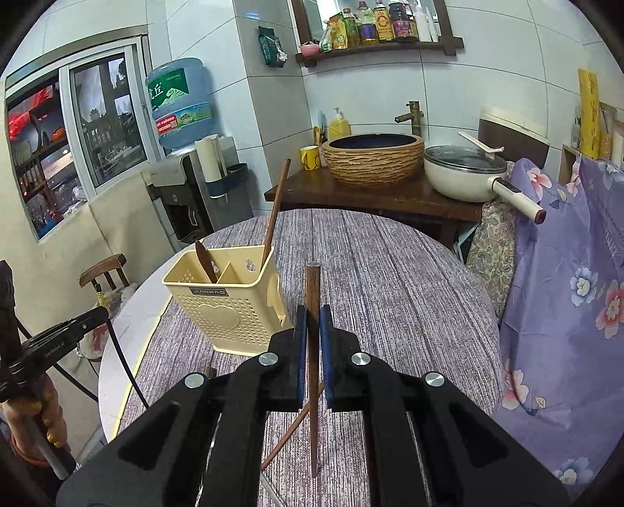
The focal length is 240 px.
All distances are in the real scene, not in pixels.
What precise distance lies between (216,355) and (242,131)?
0.863 metres

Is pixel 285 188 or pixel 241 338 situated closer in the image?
pixel 241 338

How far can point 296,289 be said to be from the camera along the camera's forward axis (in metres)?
0.436

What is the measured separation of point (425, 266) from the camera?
16.70 inches

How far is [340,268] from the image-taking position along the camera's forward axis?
1.523 ft

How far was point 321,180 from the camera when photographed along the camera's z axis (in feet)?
3.041

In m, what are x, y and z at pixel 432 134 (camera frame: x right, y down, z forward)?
(0.526, -0.517, 0.870)

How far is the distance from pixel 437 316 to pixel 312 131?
110.4 cm

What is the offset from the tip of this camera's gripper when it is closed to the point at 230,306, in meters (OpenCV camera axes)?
(-0.095, 0.025, 0.129)

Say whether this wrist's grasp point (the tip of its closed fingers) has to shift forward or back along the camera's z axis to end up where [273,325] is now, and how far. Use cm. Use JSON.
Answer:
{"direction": "forward", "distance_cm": 14.9}

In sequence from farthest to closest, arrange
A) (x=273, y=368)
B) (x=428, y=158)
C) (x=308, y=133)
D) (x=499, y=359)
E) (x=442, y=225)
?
(x=308, y=133) → (x=442, y=225) → (x=428, y=158) → (x=499, y=359) → (x=273, y=368)

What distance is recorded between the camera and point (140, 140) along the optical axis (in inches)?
33.36

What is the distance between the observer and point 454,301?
34.2 cm

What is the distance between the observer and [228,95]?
78.8 centimetres

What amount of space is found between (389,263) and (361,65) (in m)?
0.938

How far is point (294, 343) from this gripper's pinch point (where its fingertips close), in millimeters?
44

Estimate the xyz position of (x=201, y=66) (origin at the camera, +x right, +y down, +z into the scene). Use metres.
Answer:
(-0.462, -0.769, 0.694)

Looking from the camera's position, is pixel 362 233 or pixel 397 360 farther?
pixel 362 233

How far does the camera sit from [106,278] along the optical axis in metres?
0.699

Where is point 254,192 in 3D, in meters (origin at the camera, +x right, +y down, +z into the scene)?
(-0.260, -0.268, 1.039)

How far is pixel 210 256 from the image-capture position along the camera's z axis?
30.3 centimetres

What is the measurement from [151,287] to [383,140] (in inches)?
38.99

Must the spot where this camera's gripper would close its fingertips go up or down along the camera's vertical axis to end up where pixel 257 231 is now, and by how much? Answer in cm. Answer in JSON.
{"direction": "up", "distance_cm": 9.2}

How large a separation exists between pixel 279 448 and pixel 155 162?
115.0 centimetres

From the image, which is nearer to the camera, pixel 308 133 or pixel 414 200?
pixel 414 200

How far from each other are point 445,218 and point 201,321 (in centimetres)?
69.0

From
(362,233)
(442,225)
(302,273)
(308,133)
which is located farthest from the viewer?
(308,133)
